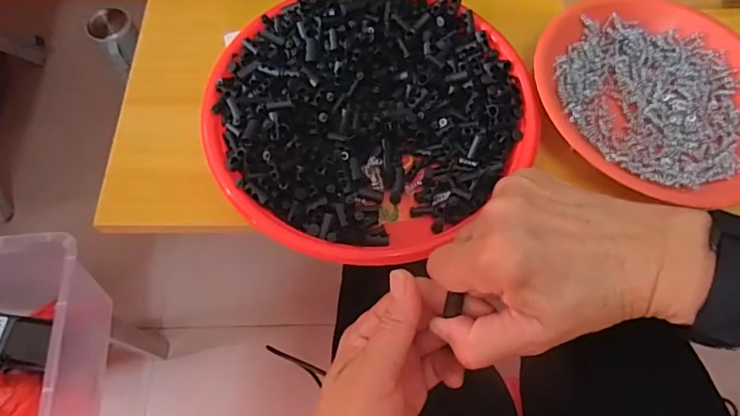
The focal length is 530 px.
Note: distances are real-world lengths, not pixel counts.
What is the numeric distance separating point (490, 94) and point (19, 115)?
1.00m

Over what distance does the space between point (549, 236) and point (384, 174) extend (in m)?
0.17

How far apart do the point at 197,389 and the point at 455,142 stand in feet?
2.18

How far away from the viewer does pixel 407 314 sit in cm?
26.4

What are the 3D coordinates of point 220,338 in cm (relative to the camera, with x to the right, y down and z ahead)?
(-24.6, 21.6, 88.2)

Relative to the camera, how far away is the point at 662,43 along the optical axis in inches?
16.90

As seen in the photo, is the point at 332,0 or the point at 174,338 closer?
the point at 332,0

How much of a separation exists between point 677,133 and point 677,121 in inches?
0.44

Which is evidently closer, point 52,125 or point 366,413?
point 366,413

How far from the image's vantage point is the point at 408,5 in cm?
42.0

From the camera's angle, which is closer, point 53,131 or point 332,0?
point 332,0

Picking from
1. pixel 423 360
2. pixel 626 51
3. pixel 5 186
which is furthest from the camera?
pixel 5 186

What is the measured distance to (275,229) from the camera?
0.35 meters

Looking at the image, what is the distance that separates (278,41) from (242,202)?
0.13 metres

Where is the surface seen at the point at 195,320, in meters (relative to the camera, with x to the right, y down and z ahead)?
(-0.285, 0.186, 0.879)

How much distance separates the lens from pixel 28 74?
1.07 metres

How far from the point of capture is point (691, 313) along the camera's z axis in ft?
0.74

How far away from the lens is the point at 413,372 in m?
0.31

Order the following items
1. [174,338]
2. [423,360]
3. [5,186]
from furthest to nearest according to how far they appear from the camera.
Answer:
[5,186], [174,338], [423,360]

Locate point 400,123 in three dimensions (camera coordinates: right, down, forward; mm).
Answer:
(23, -62, 385)

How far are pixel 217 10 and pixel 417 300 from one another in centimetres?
33.1

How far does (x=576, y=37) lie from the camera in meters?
0.42

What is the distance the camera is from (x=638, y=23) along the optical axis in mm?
434
